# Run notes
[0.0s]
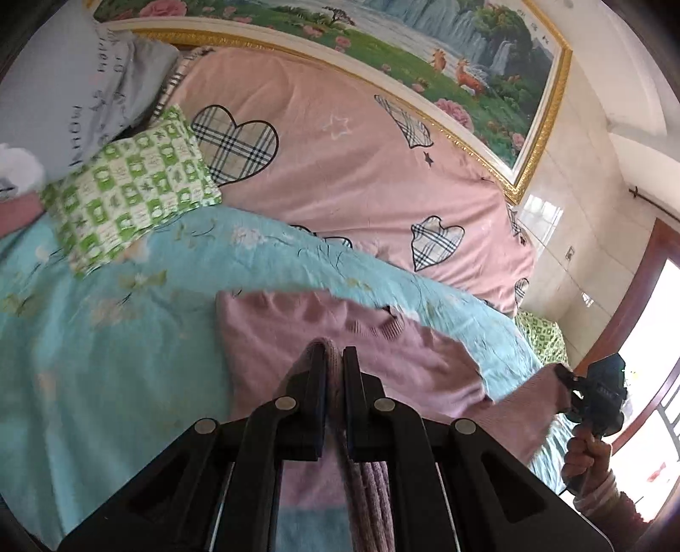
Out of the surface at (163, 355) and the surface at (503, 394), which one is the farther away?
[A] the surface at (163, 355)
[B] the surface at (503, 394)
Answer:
[B] the surface at (503, 394)
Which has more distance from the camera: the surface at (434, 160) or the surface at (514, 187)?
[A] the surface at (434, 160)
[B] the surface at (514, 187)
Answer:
[B] the surface at (514, 187)
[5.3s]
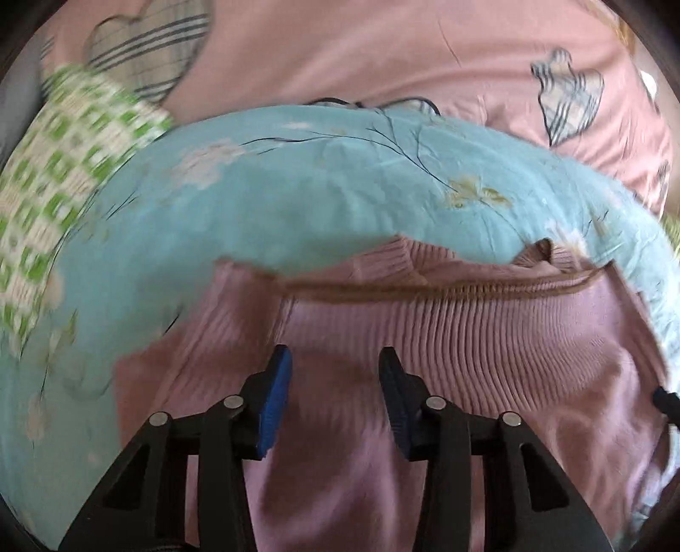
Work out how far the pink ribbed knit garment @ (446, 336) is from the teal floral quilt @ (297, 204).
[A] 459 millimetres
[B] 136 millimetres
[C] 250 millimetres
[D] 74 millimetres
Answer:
[B] 136 millimetres
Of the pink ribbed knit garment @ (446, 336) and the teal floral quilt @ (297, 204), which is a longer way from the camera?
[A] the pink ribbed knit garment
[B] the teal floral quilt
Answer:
[B] the teal floral quilt
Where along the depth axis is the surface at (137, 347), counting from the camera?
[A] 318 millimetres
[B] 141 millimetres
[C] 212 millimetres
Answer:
[B] 141 millimetres
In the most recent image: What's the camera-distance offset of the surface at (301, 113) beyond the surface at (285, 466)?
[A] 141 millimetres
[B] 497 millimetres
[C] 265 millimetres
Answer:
[A] 141 millimetres
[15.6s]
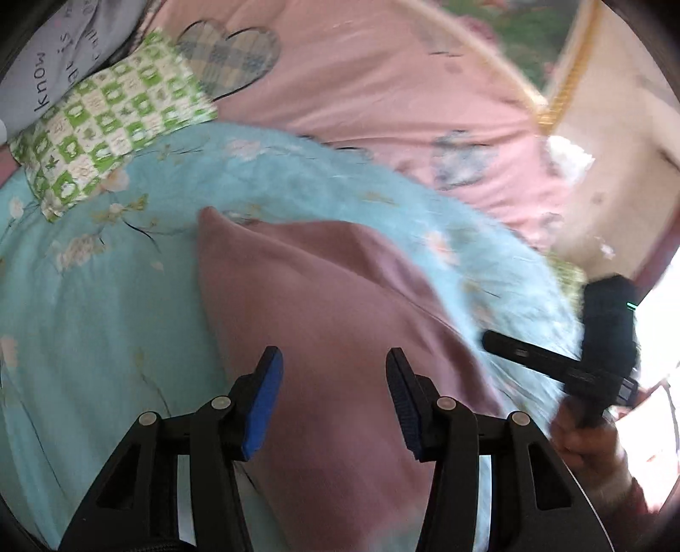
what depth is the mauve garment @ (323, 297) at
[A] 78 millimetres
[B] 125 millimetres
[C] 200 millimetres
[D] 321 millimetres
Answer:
[C] 200 millimetres
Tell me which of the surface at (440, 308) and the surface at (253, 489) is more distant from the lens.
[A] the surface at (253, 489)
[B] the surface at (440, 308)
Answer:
[B] the surface at (440, 308)
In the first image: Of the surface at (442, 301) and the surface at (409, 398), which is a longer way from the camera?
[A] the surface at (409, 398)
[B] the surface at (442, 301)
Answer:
[B] the surface at (442, 301)
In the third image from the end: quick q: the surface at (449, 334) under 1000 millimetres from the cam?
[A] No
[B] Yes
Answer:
[B] Yes
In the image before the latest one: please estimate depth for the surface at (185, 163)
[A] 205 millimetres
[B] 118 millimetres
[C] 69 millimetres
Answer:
[A] 205 millimetres
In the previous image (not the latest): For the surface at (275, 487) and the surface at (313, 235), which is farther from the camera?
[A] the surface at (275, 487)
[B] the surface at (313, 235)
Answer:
[B] the surface at (313, 235)
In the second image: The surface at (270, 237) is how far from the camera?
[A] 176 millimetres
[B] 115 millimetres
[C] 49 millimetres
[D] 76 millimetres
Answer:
[A] 176 millimetres
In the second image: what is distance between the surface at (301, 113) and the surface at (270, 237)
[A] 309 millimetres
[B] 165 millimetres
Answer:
[B] 165 millimetres
